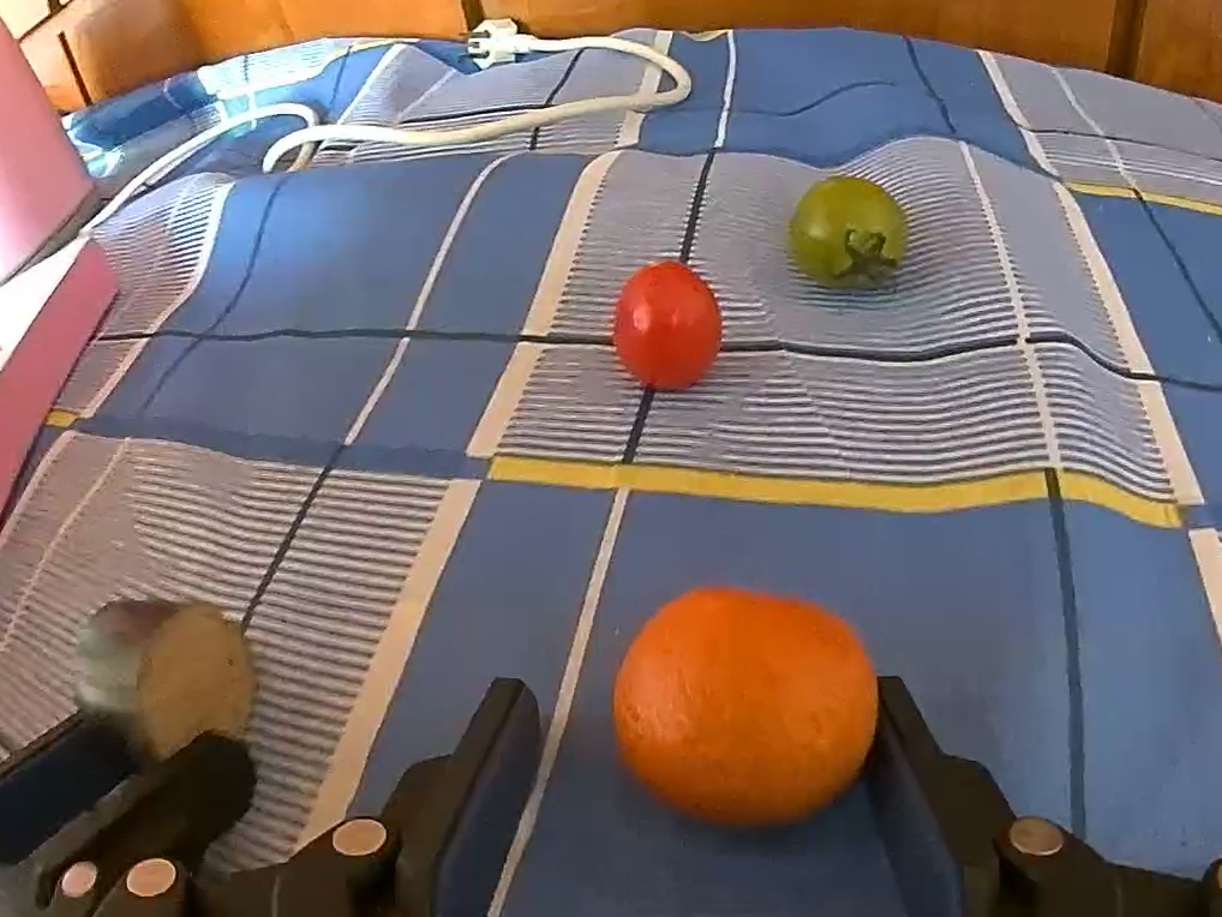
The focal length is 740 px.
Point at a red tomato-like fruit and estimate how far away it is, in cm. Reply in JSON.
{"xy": [666, 327], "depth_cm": 16.3}
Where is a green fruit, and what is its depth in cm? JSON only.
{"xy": [846, 229], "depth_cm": 18.0}
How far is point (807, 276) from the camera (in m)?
0.196
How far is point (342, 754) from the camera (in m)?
0.120
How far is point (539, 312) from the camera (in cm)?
20.0
